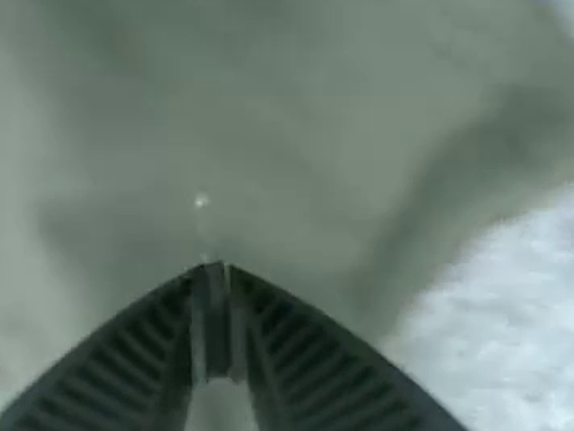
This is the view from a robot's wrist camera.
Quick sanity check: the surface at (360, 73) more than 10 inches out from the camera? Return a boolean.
false
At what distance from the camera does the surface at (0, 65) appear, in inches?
about 5.8 inches
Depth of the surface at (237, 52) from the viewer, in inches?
about 5.7 inches
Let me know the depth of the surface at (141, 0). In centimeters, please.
about 13.9 centimeters
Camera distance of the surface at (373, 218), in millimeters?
about 171 millimeters
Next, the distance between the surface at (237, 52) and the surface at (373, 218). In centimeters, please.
about 5.2 centimeters
